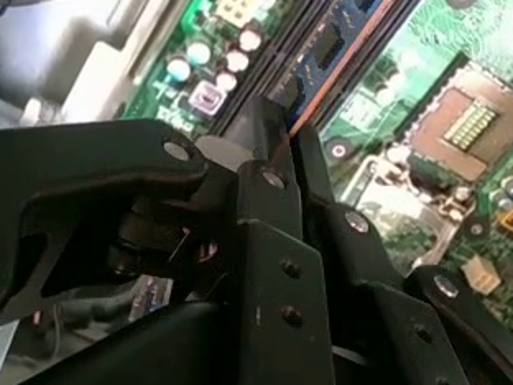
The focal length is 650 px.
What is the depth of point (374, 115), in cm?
25.4
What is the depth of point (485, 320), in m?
0.112
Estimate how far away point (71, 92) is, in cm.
24.9
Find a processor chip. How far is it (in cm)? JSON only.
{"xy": [471, 122], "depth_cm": 25.6}
